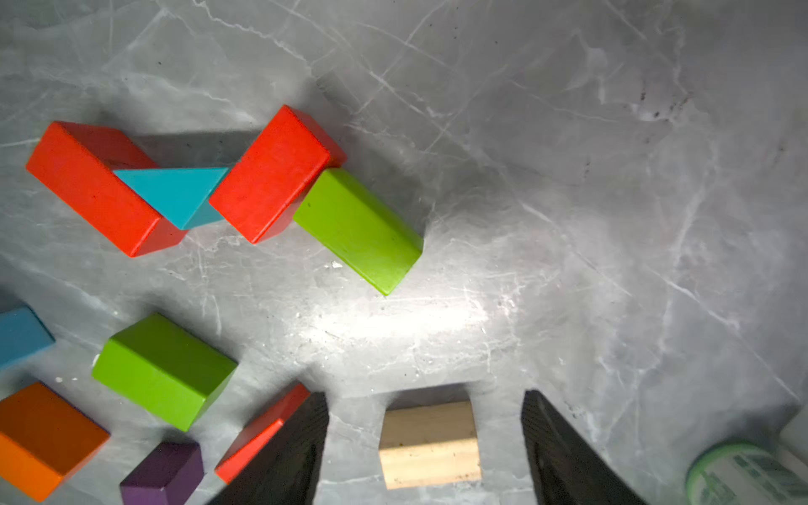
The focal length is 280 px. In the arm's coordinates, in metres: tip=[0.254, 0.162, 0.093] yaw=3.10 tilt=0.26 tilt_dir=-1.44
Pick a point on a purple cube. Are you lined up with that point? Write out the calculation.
Purple cube: at (161, 471)
Where the gripper would land: (419, 304)
Offset right in the image ~ -0.171 m
Offset up in the image ~ -0.106 m
Image right, in the arm's axes = (cos(yaw), sin(yaw)) = (cos(3.10), sin(3.10)) = (-0.999, 0.042)
Image up, in the arm's axes = (-sin(yaw), cos(yaw)) = (-0.042, -0.999)
Move = offset right * image right + offset up * image up = -0.171 * (-0.999, 0.042) + (-0.106) * (-0.042, -0.999) = (0.175, 0.099) m
New position = tip + move = (0.254, 0.162) + (0.175, 0.099) = (0.429, 0.261) m
Distance to move = sqrt(0.175**2 + 0.099**2) = 0.201 m
Lined up (within 0.02 m)? 0.201 >= 0.02, so no
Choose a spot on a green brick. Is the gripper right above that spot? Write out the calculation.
Green brick: at (357, 228)
Where the gripper would land: (419, 304)
Offset right in the image ~ -0.030 m
Offset up in the image ~ 0.050 m
Image right, in the arm's axes = (cos(yaw), sin(yaw)) = (cos(3.10), sin(3.10)) = (-0.999, 0.042)
Image up, in the arm's axes = (-sin(yaw), cos(yaw)) = (-0.042, -0.999)
Move = offset right * image right + offset up * image up = -0.030 * (-0.999, 0.042) + 0.050 * (-0.042, -0.999) = (0.028, -0.051) m
New position = tip + move = (0.254, 0.162) + (0.028, -0.051) = (0.282, 0.111) m
Distance to move = sqrt(0.028**2 + (-0.051)**2) = 0.058 m
Lined up (within 0.02 m)? 0.058 >= 0.02, so no
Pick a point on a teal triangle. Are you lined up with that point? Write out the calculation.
Teal triangle: at (175, 192)
Where the gripper would land: (419, 304)
Offset right in the image ~ -0.118 m
Offset up in the image ~ 0.065 m
Image right, in the arm's axes = (cos(yaw), sin(yaw)) = (cos(3.10), sin(3.10)) = (-0.999, 0.042)
Image up, in the arm's axes = (-sin(yaw), cos(yaw)) = (-0.042, -0.999)
Move = offset right * image right + offset up * image up = -0.118 * (-0.999, 0.042) + 0.065 * (-0.042, -0.999) = (0.115, -0.070) m
New position = tip + move = (0.254, 0.162) + (0.115, -0.070) = (0.369, 0.092) m
Distance to move = sqrt(0.115**2 + (-0.070)**2) = 0.135 m
Lined up (within 0.02 m)? 0.135 >= 0.02, so no
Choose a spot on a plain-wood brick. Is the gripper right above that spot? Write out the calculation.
Plain-wood brick: at (428, 440)
Where the gripper would land: (419, 304)
Offset right in the image ~ 0.007 m
Offset up in the image ~ -0.073 m
Image right, in the arm's axes = (cos(yaw), sin(yaw)) = (cos(3.10), sin(3.10)) = (-0.999, 0.042)
Image up, in the arm's axes = (-sin(yaw), cos(yaw)) = (-0.042, -0.999)
Move = offset right * image right + offset up * image up = 0.007 * (-0.999, 0.042) + (-0.073) * (-0.042, -0.999) = (-0.004, 0.073) m
New position = tip + move = (0.254, 0.162) + (-0.004, 0.073) = (0.250, 0.235) m
Distance to move = sqrt((-0.004)**2 + 0.073**2) = 0.073 m
Lined up (within 0.02 m)? 0.073 >= 0.02, so no
